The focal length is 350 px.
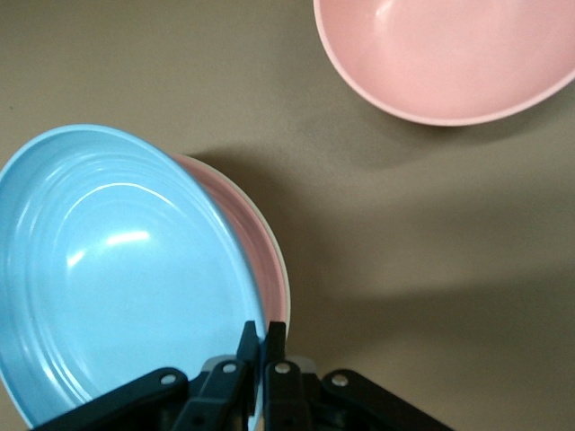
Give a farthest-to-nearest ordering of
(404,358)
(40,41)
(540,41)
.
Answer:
(40,41) → (404,358) → (540,41)

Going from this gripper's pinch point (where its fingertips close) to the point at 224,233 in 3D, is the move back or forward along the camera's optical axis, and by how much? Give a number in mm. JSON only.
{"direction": "back", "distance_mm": 21}

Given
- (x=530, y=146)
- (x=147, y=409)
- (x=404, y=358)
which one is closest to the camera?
(x=147, y=409)

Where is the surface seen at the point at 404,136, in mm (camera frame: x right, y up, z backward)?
(72, 51, -217)

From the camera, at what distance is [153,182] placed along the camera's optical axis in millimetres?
167

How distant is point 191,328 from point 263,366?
60mm

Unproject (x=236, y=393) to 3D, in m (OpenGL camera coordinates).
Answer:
(-0.016, -0.053, -0.104)

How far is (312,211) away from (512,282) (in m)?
0.130

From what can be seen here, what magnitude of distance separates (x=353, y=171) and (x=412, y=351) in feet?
0.407

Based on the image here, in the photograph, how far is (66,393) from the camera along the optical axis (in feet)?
0.625

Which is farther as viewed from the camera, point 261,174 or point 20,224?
point 261,174

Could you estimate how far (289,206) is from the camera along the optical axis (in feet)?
0.787

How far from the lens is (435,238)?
0.218 m

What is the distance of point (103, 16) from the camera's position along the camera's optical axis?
26.6 centimetres

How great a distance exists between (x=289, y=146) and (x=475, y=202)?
122 mm

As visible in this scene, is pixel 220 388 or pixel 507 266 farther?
pixel 507 266

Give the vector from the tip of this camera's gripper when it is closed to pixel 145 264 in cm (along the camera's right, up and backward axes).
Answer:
(-6.3, 3.5, -1.5)

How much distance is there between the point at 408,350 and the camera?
228mm

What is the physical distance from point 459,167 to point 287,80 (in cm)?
12.3

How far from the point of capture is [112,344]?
0.189 meters

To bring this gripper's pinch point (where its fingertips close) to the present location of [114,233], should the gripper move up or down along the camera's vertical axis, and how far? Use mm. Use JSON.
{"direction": "up", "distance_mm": 51}

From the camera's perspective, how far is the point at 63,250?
187 millimetres

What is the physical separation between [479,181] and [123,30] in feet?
0.904

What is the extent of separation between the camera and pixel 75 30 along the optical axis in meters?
0.274

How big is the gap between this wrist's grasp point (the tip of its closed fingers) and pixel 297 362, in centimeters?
3.8

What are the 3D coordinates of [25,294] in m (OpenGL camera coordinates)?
(-0.145, -0.043, -0.188)
